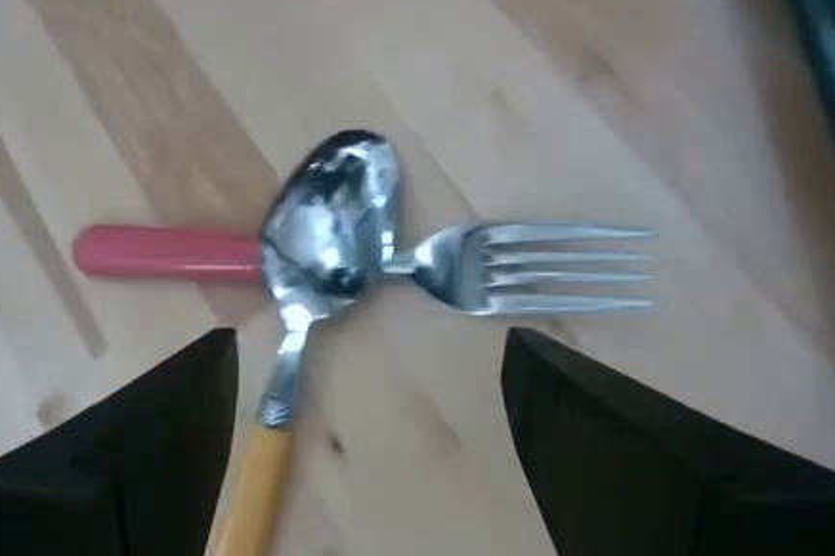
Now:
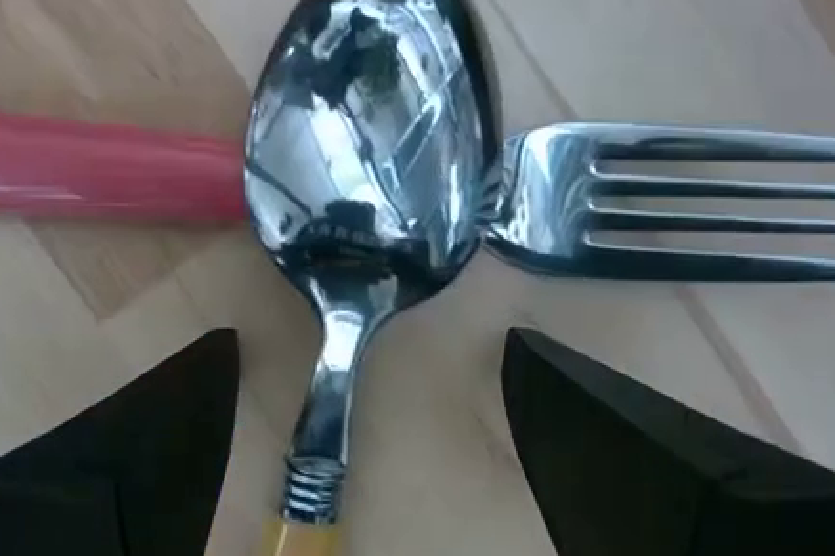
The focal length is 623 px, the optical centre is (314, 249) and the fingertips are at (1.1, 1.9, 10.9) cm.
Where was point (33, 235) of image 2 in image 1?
[201, 291]
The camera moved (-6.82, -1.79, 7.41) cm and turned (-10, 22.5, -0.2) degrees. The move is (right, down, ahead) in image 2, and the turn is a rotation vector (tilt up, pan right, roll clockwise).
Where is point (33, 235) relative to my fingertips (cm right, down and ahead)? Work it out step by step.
Match in image 1: (201, 291)
Lens distortion: small
Without the rotation = (201, 291) rotated by (10, -22.5, 0.2) degrees = (-89, 177)
Shift in x = -89 − 33 = -122 px
Pixels from centre = -89 − 314 = -403 px
Depth = (focal length × move right − pixels from centre × move ahead) ÷ shift = (623 × (-6.82) − (-403) × 7.41) ÷ (-122) = (-4248.86 − (-2986.23)) ÷ (-122) = -1262.63 ÷ (-122) = 10.3 cm
Right of the camera = (x − centre x) × depth ÷ focal length = (33 − 314) × 10.3 ÷ 623 = -4.6 cm
Down from the camera = (y − centre y) × depth ÷ focal length = (235 − 249) × 10.3 ÷ 623 = -0.2 cm
Offset = (right, down, depth) − fingertips = (-4.6, -0.2, 10.3) − (1.1, 1.9, 10.9) = (-5.7, -2.1, -0.6) cm
Would closing now pinch that exact spot? no
